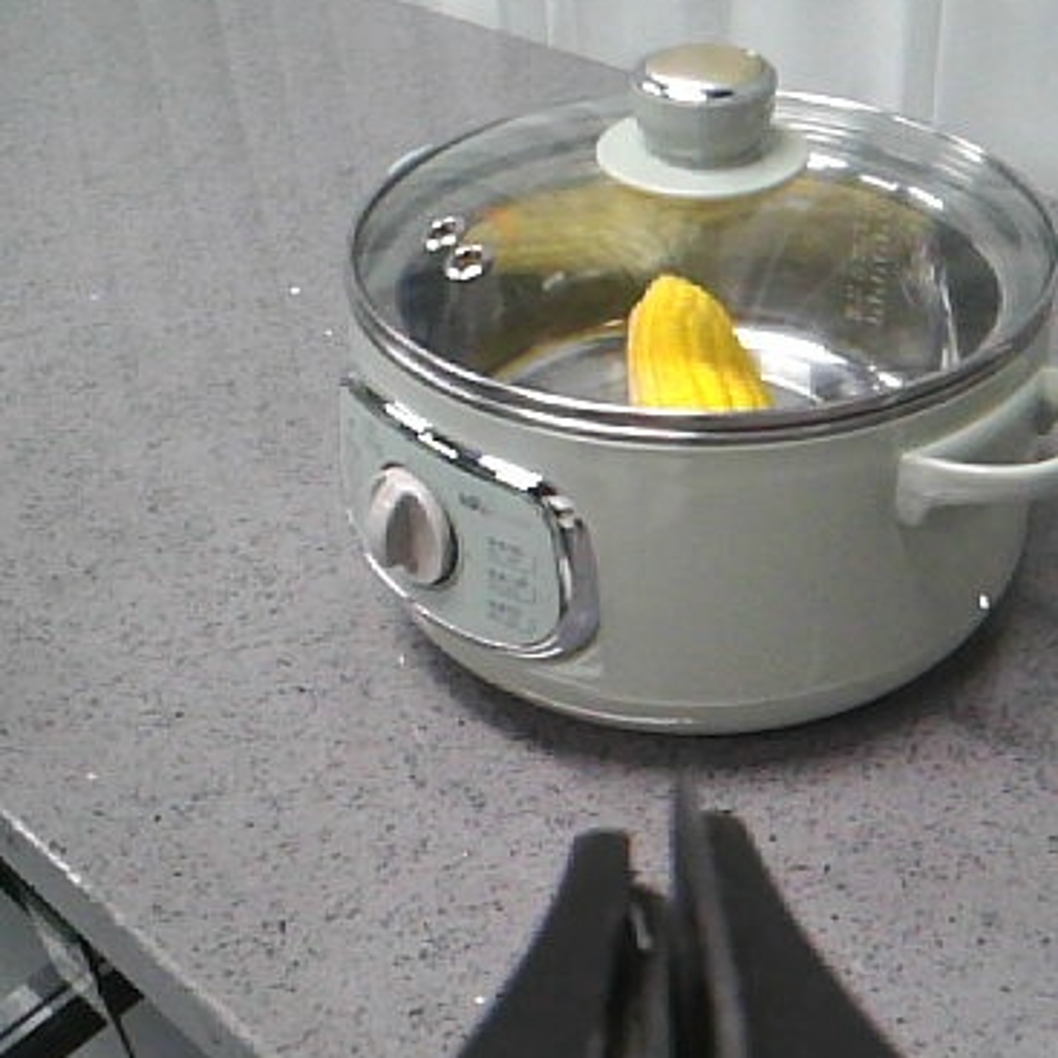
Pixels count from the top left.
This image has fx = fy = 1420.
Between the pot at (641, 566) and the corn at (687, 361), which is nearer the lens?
Closer: the pot

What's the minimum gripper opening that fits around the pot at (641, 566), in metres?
I'd put it at 0.242 metres.

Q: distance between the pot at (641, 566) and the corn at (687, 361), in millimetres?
It comes to 116 millimetres.

